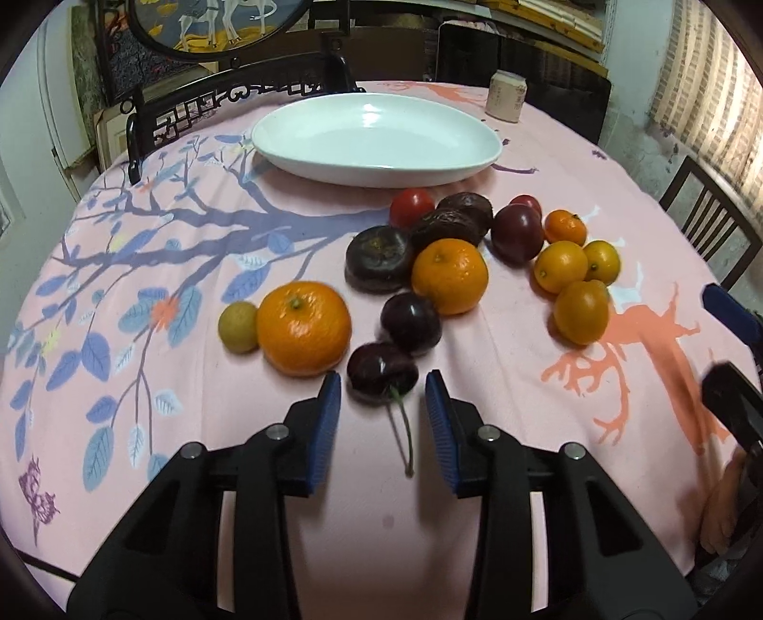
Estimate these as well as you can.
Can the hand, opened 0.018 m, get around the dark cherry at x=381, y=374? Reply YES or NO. NO.
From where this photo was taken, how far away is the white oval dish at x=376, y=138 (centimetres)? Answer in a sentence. From the lens, the white oval dish at x=376, y=138 is about 29.1 cm away.
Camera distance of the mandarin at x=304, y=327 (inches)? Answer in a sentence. Seen from the camera, the mandarin at x=304, y=327 lies at a depth of 4.7 in.
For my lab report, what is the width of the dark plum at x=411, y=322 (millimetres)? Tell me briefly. Width-wise, the dark plum at x=411, y=322 comes in at 26 mm.
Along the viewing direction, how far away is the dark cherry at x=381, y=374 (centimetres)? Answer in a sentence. The camera sees the dark cherry at x=381, y=374 at a depth of 11.7 cm.
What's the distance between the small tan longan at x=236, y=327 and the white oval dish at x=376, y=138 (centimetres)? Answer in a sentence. The vector from the small tan longan at x=236, y=327 to the white oval dish at x=376, y=138 has a length of 26.2 cm.
